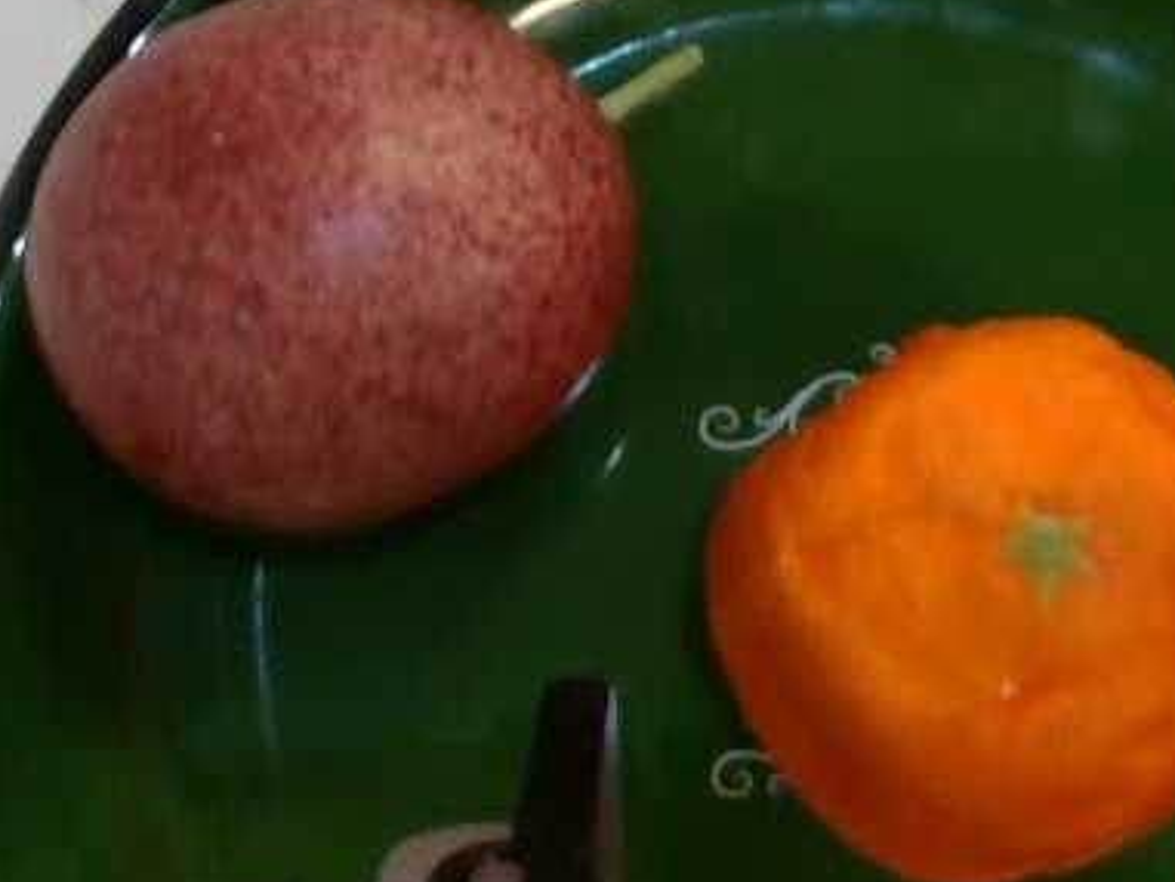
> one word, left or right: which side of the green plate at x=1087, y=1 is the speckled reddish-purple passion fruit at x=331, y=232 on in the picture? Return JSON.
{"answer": "left"}
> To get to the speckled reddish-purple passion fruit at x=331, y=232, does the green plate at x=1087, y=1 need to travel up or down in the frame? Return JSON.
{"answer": "down"}
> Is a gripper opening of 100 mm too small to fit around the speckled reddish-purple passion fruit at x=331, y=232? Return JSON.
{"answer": false}
